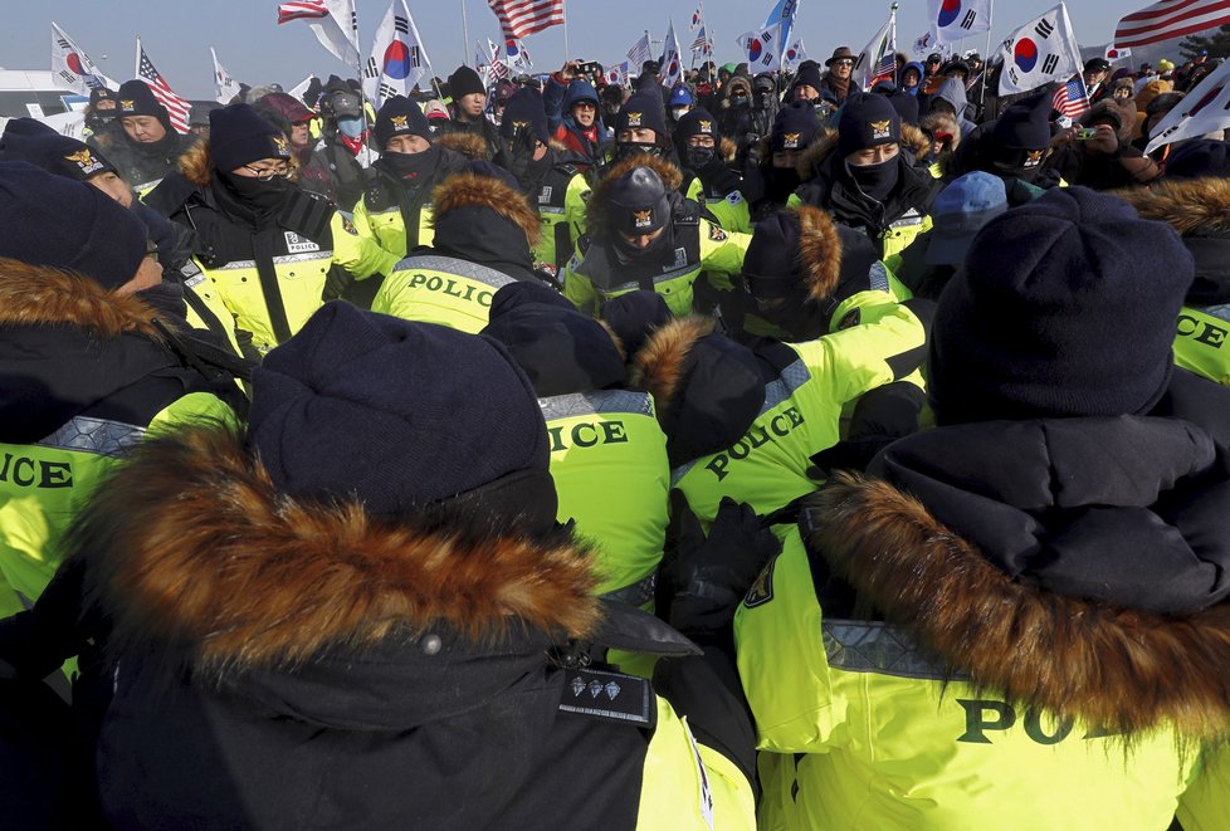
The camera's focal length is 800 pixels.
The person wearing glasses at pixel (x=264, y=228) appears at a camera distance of 206.6 centimeters.
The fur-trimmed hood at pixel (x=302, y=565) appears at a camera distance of 53.3 centimeters.
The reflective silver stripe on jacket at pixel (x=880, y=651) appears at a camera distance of 68.8 centimeters.
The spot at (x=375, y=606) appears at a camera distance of 53.4 centimeters.
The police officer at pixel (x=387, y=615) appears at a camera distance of 53.6 centimeters.
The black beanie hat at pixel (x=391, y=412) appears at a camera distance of 59.1 centimeters.
